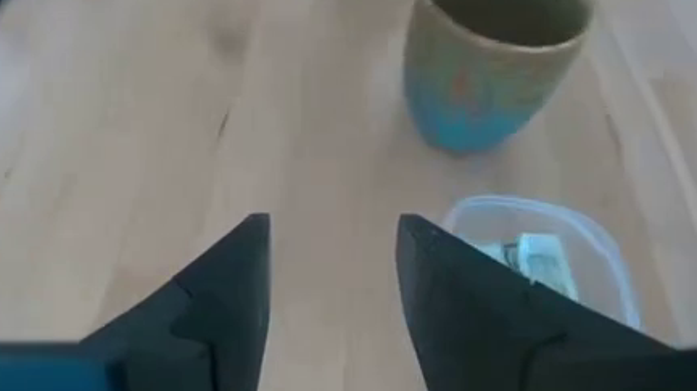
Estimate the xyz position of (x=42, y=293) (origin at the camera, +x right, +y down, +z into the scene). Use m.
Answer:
(-0.178, 0.058, 0.286)

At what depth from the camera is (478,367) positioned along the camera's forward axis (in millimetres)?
77

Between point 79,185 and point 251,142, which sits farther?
point 251,142

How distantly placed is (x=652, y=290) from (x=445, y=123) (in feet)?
0.521

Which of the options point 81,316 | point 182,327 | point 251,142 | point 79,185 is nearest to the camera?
point 182,327

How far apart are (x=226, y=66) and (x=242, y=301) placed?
0.363m

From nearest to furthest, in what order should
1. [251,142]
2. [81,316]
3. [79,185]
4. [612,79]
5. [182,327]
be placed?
[182,327] < [81,316] < [79,185] < [251,142] < [612,79]

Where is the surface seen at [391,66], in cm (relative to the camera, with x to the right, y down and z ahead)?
(3.4, -10.6, 42.9)

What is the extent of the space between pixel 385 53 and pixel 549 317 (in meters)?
0.391

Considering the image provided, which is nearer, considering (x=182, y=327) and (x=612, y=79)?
(x=182, y=327)

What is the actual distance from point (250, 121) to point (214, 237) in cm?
9.9

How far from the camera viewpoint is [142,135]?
0.359 m

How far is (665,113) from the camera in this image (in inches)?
17.01

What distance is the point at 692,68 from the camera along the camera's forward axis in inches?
18.40

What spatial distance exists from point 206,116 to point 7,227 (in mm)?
153

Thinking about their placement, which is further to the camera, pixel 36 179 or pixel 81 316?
pixel 36 179

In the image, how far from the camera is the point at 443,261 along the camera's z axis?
88mm

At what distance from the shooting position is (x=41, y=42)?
0.402 m

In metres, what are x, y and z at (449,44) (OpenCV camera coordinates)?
(0.055, -0.084, 0.291)

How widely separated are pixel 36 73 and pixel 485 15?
0.339 m

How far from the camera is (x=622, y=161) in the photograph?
1.301ft

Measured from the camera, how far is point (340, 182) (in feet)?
1.169

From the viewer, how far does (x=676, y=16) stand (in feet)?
1.672
